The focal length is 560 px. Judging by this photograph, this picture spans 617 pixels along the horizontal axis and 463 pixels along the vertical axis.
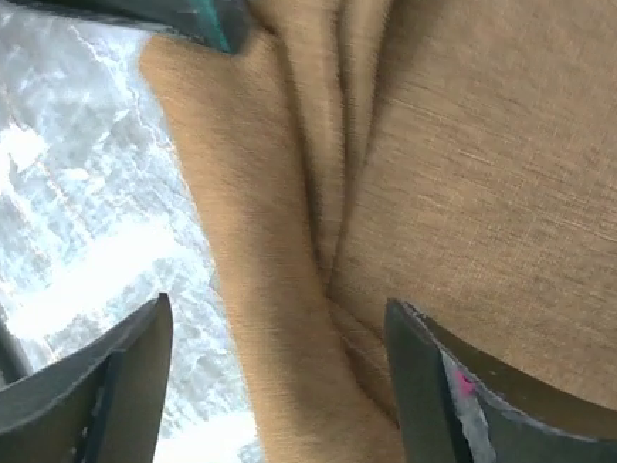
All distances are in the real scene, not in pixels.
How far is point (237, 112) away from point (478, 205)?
0.086m

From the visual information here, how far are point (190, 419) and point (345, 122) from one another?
140 millimetres

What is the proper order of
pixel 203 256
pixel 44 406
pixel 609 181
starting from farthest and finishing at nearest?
pixel 203 256 → pixel 609 181 → pixel 44 406

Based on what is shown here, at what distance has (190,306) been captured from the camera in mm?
225

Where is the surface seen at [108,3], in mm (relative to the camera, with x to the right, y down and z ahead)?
(-61, -69, 165)

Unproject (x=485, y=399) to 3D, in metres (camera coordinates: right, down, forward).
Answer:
(0.026, 0.025, 0.083)

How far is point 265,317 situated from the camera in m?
0.184

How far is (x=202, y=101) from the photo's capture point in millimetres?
191

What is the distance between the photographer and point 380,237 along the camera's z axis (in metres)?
0.192

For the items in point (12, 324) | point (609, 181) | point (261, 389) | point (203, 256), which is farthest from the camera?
point (12, 324)

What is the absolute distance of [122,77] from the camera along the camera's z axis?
0.222 meters

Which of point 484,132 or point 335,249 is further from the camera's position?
point 335,249

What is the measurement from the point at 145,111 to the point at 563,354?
175mm

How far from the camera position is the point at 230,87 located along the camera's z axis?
0.626ft

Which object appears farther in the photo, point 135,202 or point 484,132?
point 135,202

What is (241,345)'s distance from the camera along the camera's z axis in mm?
189

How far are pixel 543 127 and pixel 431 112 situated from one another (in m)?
0.034

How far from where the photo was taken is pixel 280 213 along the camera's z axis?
0.190 metres

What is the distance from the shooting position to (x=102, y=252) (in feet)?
0.782

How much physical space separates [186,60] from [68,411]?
0.141 metres

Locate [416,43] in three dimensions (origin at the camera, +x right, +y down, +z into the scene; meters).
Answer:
(0.034, -0.060, 0.178)

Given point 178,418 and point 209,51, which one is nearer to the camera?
point 209,51

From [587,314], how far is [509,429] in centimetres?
11.6
